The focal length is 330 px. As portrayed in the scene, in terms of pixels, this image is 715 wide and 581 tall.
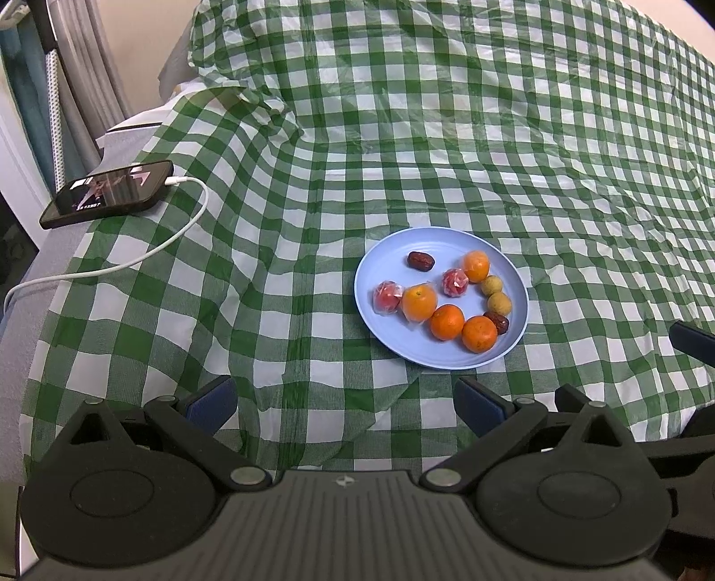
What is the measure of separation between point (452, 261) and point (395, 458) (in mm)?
247

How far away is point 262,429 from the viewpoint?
0.881ft

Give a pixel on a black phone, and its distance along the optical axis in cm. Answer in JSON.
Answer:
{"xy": [110, 192], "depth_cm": 25.9}

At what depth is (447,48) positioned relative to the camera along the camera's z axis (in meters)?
0.467

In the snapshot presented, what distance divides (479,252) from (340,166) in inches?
11.76

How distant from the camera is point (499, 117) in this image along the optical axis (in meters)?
0.530

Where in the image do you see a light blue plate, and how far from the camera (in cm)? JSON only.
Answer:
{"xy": [389, 340], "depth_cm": 33.8}

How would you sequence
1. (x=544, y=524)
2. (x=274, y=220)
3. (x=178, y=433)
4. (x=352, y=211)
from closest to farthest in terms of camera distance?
1. (x=544, y=524)
2. (x=178, y=433)
3. (x=274, y=220)
4. (x=352, y=211)

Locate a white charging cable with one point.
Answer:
(140, 258)

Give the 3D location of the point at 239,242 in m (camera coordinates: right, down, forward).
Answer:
(-0.126, -0.065, 0.369)

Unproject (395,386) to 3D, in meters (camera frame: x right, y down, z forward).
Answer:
(0.045, 0.086, 0.311)

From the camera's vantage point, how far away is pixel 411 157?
1.829ft

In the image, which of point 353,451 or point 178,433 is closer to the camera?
point 178,433

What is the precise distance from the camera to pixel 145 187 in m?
0.265

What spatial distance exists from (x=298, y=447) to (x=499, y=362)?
0.724ft

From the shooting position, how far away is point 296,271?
0.404 metres

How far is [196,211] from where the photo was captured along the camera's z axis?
1.054ft

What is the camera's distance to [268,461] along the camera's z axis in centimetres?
25.8

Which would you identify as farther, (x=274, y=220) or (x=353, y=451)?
(x=274, y=220)

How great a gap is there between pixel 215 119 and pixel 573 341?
55.3cm
